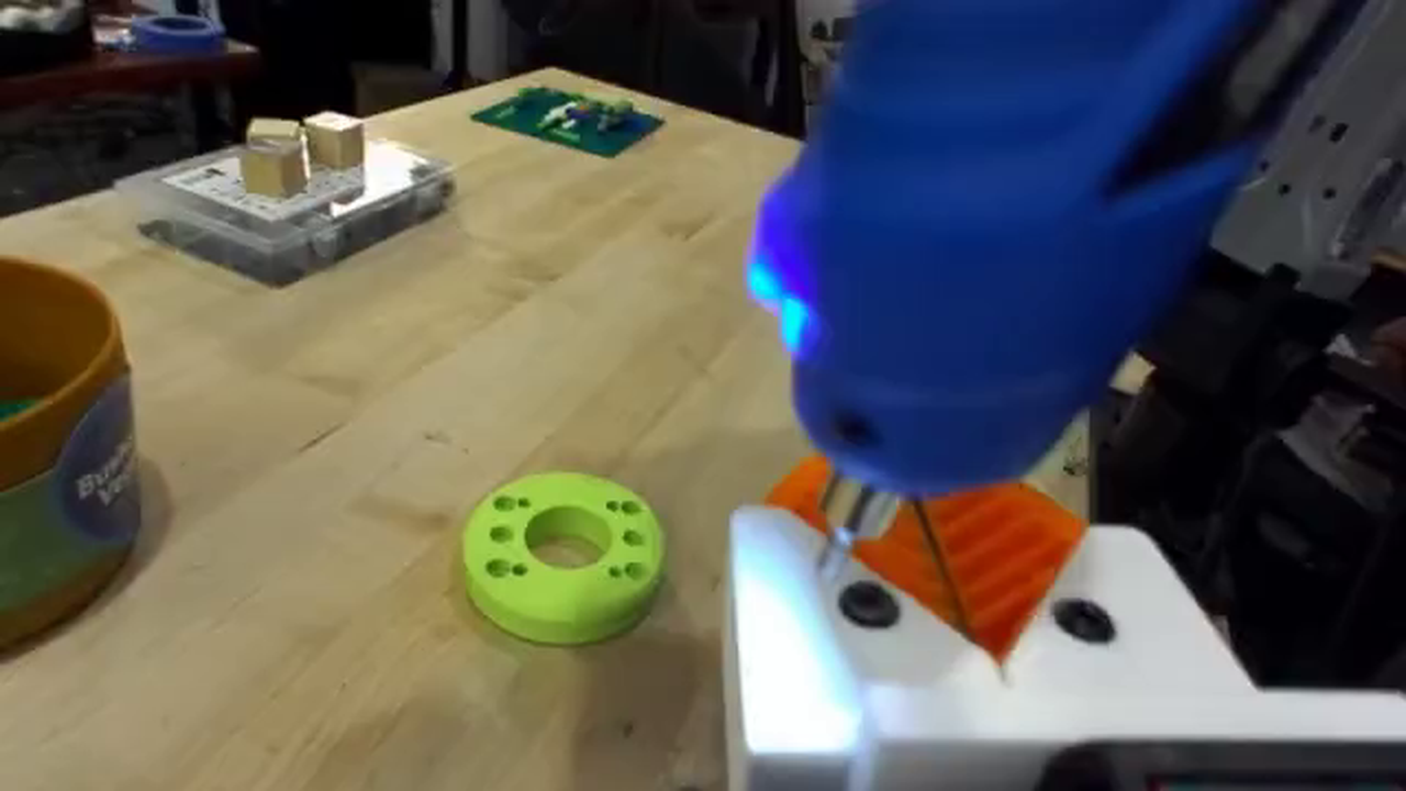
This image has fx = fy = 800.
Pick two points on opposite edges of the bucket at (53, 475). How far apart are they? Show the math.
Physical size ≈ 14.0 cm
Opposite edges: (71, 275), (71, 616)
Size in pixels = 616 - 275 = 341 px
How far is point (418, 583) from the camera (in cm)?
34.7
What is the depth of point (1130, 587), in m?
0.120
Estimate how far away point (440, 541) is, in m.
0.368
